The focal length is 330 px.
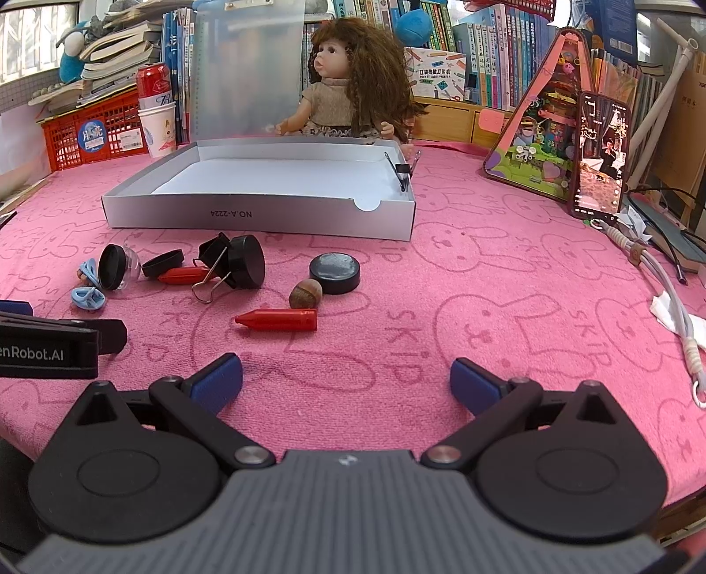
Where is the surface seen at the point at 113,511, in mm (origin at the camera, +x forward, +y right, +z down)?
(33, -39, 37)

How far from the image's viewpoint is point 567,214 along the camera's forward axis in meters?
0.355

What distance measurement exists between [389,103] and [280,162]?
7.22 inches

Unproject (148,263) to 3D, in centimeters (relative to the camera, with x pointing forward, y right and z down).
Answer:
(21.3, -15.0, -1.4)

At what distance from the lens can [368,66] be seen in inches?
15.77

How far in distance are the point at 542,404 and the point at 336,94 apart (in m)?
0.507

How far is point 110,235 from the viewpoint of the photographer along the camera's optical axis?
0.266 meters

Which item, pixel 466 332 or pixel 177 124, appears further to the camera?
pixel 177 124

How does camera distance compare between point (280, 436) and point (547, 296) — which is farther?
point (547, 296)

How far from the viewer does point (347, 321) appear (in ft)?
0.626

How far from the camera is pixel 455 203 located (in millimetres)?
344

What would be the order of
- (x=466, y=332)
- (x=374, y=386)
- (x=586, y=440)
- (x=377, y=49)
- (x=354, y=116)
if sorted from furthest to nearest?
1. (x=354, y=116)
2. (x=377, y=49)
3. (x=466, y=332)
4. (x=374, y=386)
5. (x=586, y=440)

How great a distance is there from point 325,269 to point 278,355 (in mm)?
69

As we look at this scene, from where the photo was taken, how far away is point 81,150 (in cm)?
54.5

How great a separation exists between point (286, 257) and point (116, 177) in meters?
0.420

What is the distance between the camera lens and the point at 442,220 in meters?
0.305

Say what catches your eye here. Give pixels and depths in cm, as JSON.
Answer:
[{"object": "acorn", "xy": [306, 294], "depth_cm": 18.8}, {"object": "red crayon", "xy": [278, 318], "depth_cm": 17.7}, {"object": "pink counter", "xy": [486, 283], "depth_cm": 22.6}, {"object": "black cap", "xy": [334, 273], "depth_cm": 21.1}]

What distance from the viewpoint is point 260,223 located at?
0.862 ft
